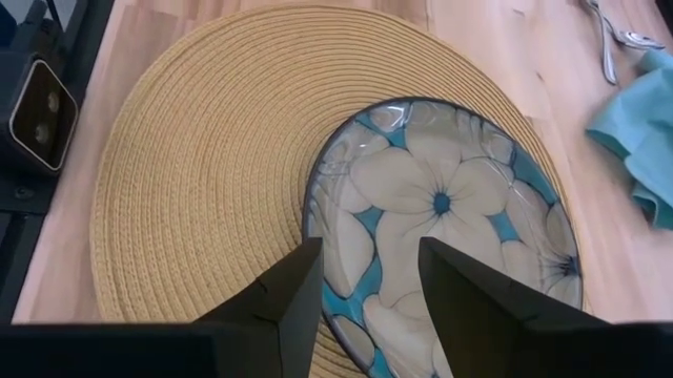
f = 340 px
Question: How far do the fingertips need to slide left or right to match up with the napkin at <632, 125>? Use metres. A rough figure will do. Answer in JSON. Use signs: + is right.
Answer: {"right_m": 0.31}

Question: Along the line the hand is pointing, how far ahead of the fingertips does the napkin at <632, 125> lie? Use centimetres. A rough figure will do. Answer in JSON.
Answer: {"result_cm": 27}

